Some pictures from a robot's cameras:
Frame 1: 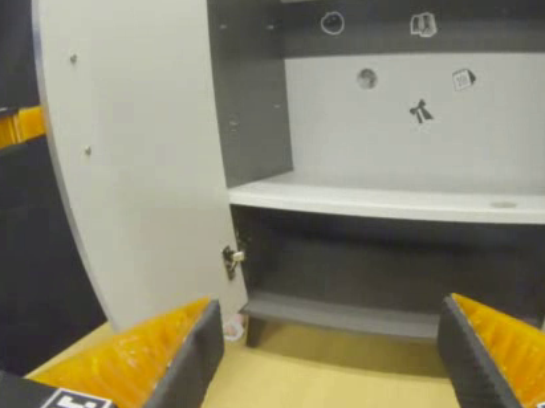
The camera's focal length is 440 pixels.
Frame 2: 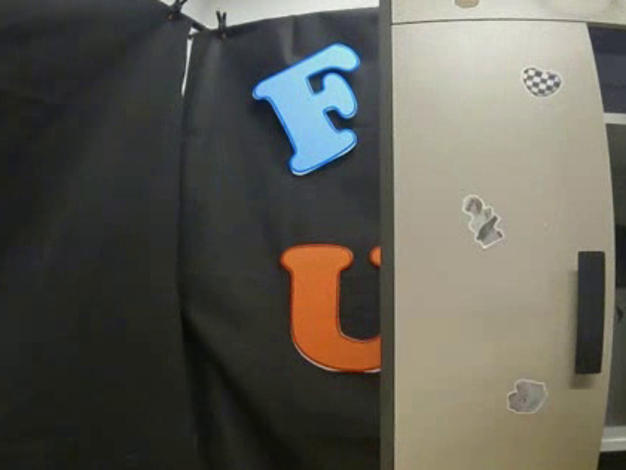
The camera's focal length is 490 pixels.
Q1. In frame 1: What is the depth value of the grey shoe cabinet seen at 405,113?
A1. Roughly 74.3 cm from the viewpoint.

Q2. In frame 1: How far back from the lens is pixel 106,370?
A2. Around 10.8 cm.

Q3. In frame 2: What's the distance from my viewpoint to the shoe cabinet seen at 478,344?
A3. The depth is 47.6 cm.

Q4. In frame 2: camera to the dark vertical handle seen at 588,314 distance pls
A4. Estimated at 42.1 cm.

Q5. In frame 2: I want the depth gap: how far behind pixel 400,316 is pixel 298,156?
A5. 53.3 cm behind.

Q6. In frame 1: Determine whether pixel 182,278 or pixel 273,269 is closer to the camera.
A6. Pixel 182,278 is closer to the camera.

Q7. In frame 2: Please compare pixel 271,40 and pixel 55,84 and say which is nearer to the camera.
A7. Looks like pixel 55,84.

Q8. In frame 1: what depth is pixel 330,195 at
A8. Around 60.8 cm.

